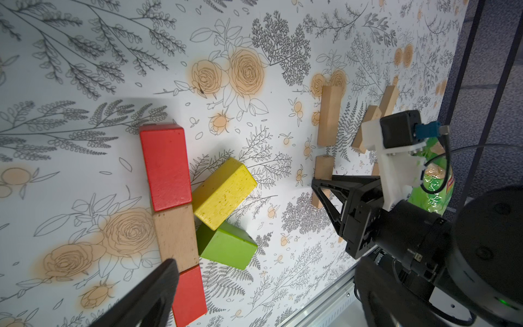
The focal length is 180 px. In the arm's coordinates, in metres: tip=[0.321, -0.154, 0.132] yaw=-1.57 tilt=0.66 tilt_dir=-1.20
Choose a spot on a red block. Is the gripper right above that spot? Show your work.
Red block: pixel (162, 138)
Spot straight below the gripper: (208, 203)
Gap right in the picture ~ -0.029 m
Gap up in the picture ~ 0.057 m
Picture right, in the arm's axes = (cos(yaw), sin(yaw)) = (cos(-1.57), sin(-1.57)) = (0.001, -1.000)
Picture up, in the arm's axes = (-sin(yaw), cos(yaw)) = (1.000, 0.001)
Move = gap right * picture right + gap up * picture up = -0.029 * (0.001, -1.000) + 0.057 * (1.000, 0.001) = (0.057, 0.029) m
Goal = tip + move = (0.321, -0.154) + (0.057, 0.029) = (0.378, -0.125) m
Distance to move = sqrt(0.057**2 + 0.029**2) = 0.064 m
Lined up (within 0.02 m)? 0.064 >= 0.02, so no
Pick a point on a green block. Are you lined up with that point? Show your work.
Green block: pixel (226, 245)
Spot straight below the gripper: (208, 203)
Gap right in the picture ~ 0.015 m
Gap up in the picture ~ -0.047 m
Picture right, in the arm's axes = (cos(yaw), sin(yaw)) = (cos(-1.57), sin(-1.57)) = (0.001, -1.000)
Picture up, in the arm's axes = (-sin(yaw), cos(yaw)) = (1.000, 0.001)
Move = gap right * picture right + gap up * picture up = 0.015 * (0.001, -1.000) + (-0.047) * (1.000, 0.001) = (-0.047, -0.015) m
Goal = tip + move = (0.321, -0.154) + (-0.047, -0.015) = (0.274, -0.169) m
Distance to move = sqrt((-0.047)**2 + (-0.015)**2) = 0.049 m
Lined up (within 0.02 m)? 0.049 >= 0.02, so no
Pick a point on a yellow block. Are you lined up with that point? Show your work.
Yellow block: pixel (229, 184)
Spot straight below the gripper: (208, 203)
Gap right in the picture ~ 0.021 m
Gap up in the picture ~ 0.013 m
Picture right, in the arm's axes = (cos(yaw), sin(yaw)) = (cos(-1.57), sin(-1.57)) = (0.001, -1.000)
Picture up, in the arm's axes = (-sin(yaw), cos(yaw)) = (1.000, 0.001)
Move = gap right * picture right + gap up * picture up = 0.021 * (0.001, -1.000) + 0.013 * (1.000, 0.001) = (0.013, -0.021) m
Goal = tip + move = (0.321, -0.154) + (0.013, -0.021) = (0.334, -0.175) m
Distance to move = sqrt(0.013**2 + (-0.021)**2) = 0.025 m
Lined up (within 0.02 m)? 0.025 >= 0.02, so no
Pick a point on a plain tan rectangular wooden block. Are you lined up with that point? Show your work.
Plain tan rectangular wooden block: pixel (331, 92)
Spot straight below the gripper: (208, 203)
Gap right in the picture ~ 0.172 m
Gap up in the picture ~ 0.096 m
Picture right, in the arm's axes = (cos(yaw), sin(yaw)) = (cos(-1.57), sin(-1.57)) = (0.001, -1.000)
Picture up, in the arm's axes = (-sin(yaw), cos(yaw)) = (1.000, 0.001)
Move = gap right * picture right + gap up * picture up = 0.172 * (0.001, -1.000) + 0.096 * (1.000, 0.001) = (0.096, -0.172) m
Goal = tip + move = (0.321, -0.154) + (0.096, -0.172) = (0.417, -0.326) m
Distance to move = sqrt(0.096**2 + (-0.172)**2) = 0.197 m
Lined up (within 0.02 m)? 0.197 >= 0.02, so no
